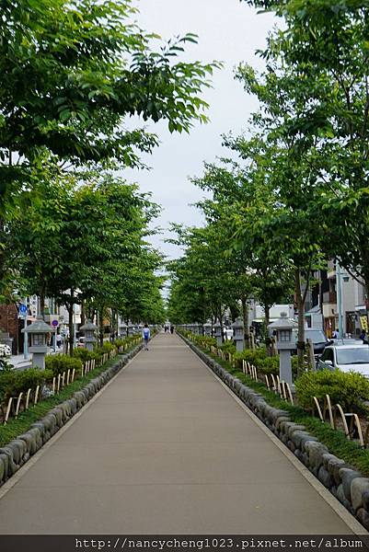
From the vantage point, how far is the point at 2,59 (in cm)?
674

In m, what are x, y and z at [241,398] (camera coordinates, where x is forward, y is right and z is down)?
(16.75, 1.41, 3.03)

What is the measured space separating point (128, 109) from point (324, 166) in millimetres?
4125

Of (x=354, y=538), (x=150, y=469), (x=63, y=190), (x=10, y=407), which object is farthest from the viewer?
(x=63, y=190)

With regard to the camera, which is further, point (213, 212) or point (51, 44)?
point (213, 212)

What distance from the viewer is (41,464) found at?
30.6 ft

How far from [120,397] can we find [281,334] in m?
4.55

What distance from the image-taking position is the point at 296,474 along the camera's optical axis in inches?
336

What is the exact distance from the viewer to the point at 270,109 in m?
16.4

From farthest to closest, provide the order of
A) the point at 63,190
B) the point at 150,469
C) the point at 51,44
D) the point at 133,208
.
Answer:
the point at 133,208 > the point at 63,190 > the point at 150,469 > the point at 51,44

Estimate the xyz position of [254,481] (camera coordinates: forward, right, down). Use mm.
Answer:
(8148, 840, 2471)

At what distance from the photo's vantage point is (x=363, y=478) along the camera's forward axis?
658 cm

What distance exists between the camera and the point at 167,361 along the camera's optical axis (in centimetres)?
3416

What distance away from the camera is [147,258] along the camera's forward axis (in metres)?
37.9

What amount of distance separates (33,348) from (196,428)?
17.8 feet

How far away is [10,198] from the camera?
7.04m

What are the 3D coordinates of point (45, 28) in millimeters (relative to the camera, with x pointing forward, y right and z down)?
(7227, -1481, -2642)

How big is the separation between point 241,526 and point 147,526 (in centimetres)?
87

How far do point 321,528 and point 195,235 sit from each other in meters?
25.3

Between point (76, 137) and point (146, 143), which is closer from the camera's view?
point (76, 137)

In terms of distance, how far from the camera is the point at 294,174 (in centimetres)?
1070

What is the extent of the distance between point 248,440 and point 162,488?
363 cm
